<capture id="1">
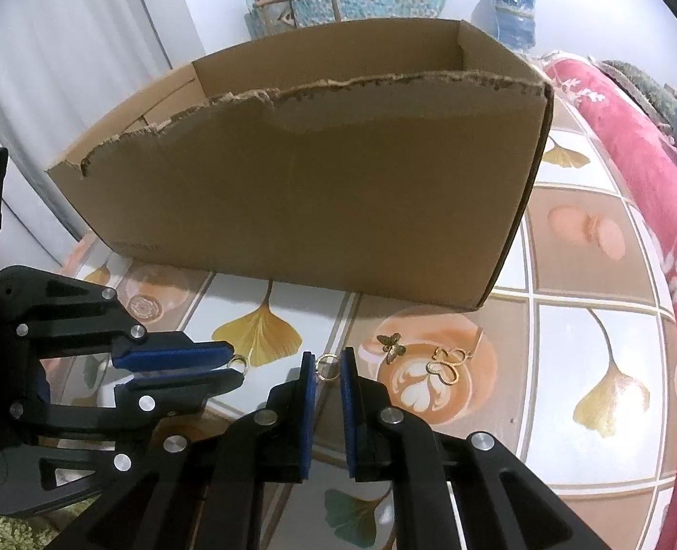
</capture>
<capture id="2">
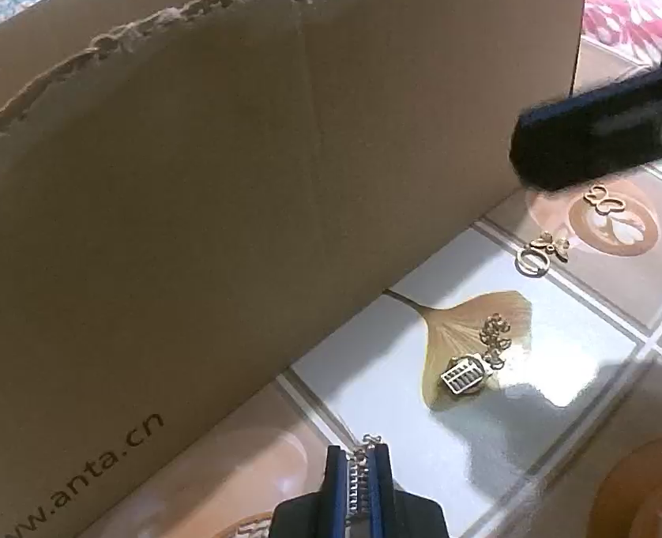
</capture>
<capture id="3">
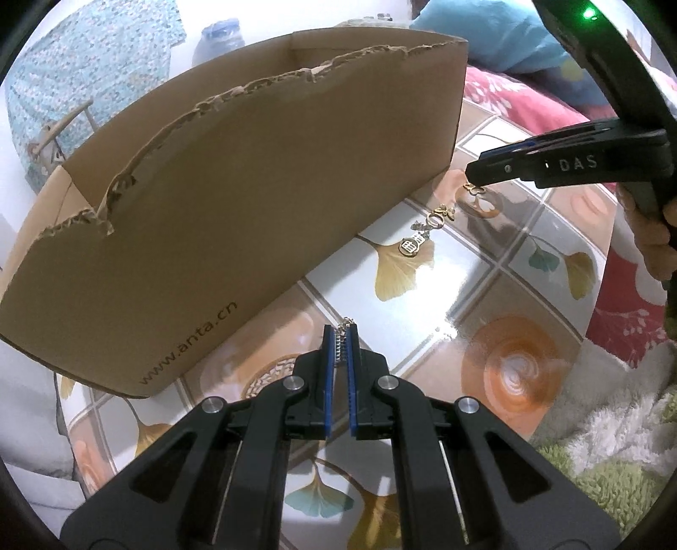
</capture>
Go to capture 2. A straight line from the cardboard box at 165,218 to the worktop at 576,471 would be one hundred twenty-two millimetres long.
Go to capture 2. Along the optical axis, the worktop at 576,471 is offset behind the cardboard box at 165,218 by twenty millimetres.
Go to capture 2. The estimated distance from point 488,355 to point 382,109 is eighty-one millimetres.
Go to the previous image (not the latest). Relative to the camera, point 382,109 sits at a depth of one hundred eighteen millimetres.
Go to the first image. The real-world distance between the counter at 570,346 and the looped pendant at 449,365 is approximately sixty-eight millimetres.
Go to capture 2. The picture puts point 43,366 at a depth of eighty-eight millimetres.
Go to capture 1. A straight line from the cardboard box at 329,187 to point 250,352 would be ninety-six millimetres long.
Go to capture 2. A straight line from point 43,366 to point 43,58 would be two hundred twenty-five millimetres long.
